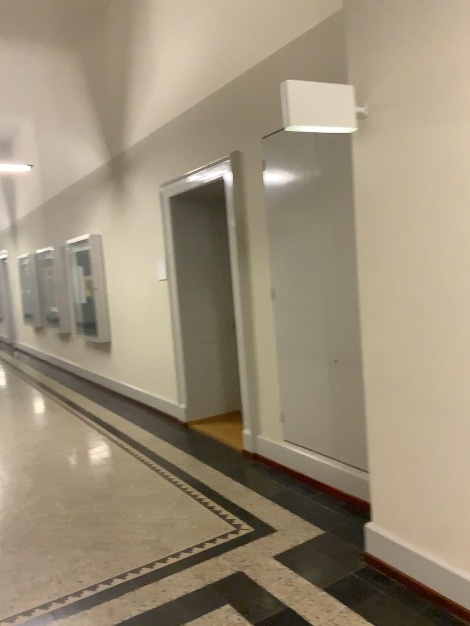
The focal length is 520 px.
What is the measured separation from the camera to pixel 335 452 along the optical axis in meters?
3.58

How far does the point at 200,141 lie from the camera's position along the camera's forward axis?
4723 mm

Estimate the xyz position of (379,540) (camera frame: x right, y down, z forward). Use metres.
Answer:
(0.73, 1.18, 2.64)

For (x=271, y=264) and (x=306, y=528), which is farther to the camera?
(x=271, y=264)

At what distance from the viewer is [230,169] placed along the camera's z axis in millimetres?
4312

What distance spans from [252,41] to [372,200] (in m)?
2.09

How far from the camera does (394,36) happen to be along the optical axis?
2277mm

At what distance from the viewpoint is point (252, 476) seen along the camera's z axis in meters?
3.92

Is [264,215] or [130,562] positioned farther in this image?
[264,215]

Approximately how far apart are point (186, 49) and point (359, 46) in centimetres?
272

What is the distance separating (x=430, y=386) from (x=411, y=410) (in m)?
0.17

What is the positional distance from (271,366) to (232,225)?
47.8 inches

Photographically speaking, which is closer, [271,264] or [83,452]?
[271,264]

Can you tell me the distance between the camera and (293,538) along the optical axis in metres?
2.98

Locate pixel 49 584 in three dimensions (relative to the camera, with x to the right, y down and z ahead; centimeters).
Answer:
(-97, 146, 273)

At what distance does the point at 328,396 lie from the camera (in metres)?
3.57

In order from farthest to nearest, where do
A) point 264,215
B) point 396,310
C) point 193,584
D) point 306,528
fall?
1. point 264,215
2. point 306,528
3. point 193,584
4. point 396,310

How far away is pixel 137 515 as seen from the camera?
3.42 meters

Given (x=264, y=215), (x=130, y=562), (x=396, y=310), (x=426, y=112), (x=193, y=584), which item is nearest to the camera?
(x=426, y=112)

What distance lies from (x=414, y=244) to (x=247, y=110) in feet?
7.44

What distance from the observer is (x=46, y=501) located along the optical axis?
3750mm

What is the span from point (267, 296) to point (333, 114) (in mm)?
1976

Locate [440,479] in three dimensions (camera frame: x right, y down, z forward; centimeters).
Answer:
(90, 76, 229)
